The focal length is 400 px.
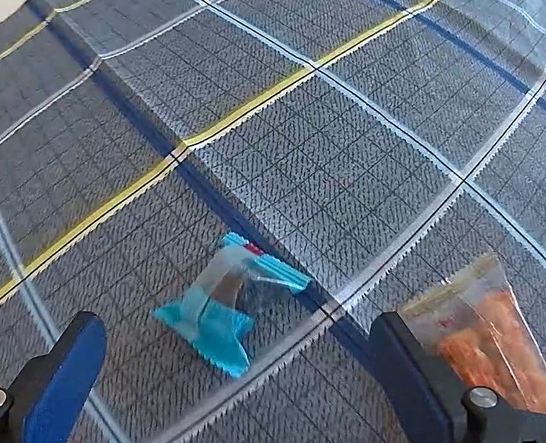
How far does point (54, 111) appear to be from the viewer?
22.5 cm

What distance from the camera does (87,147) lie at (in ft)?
0.690

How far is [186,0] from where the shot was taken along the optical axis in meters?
0.272

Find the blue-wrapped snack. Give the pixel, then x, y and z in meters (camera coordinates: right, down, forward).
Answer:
(225,311), at (-0.017, 0.034, 0.143)

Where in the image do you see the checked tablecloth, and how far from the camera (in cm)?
(305,135), 20.7 cm

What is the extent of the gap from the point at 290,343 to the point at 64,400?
0.334 feet

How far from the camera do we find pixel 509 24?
25.6 centimetres

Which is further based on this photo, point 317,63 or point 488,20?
point 488,20

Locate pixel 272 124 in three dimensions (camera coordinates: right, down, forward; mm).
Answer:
(0, -52, 211)

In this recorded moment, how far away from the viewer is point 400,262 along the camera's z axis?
174mm

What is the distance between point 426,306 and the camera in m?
0.159

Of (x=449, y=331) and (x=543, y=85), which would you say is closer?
(x=449, y=331)

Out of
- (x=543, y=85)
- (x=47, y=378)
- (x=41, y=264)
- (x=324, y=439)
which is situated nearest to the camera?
(x=47, y=378)

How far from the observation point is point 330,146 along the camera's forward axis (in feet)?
0.667

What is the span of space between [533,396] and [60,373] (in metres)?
0.170

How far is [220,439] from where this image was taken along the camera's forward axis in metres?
0.143

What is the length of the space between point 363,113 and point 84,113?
0.171 metres

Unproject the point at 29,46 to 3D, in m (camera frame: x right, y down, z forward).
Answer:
(-0.205, -0.150, 0.265)
